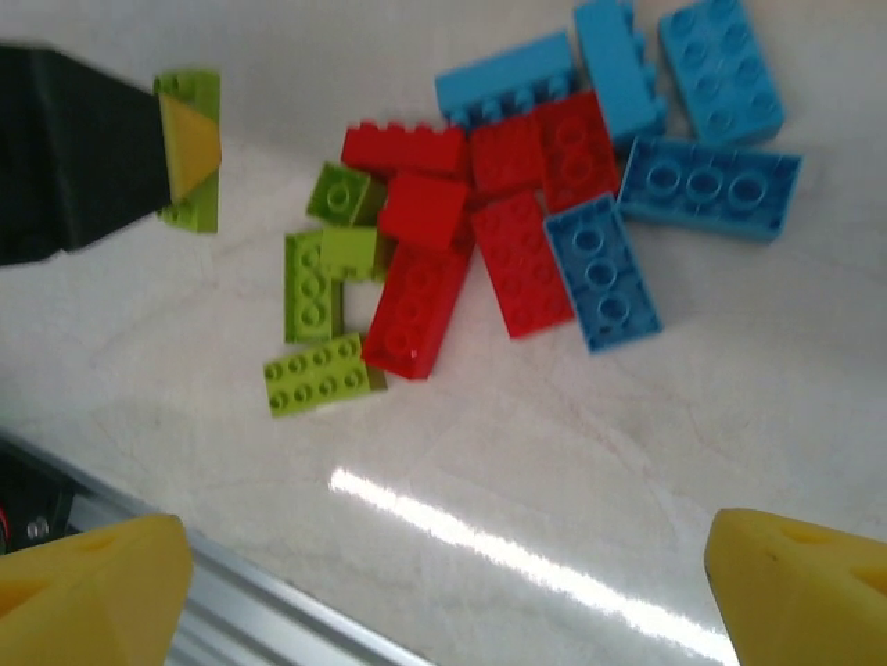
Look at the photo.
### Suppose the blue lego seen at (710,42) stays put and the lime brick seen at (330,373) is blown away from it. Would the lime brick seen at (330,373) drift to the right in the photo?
No

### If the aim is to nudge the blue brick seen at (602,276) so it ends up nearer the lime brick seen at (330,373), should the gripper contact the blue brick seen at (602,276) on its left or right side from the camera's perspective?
Right

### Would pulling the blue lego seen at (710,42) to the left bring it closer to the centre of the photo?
Yes

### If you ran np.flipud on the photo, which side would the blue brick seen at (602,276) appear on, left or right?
Right

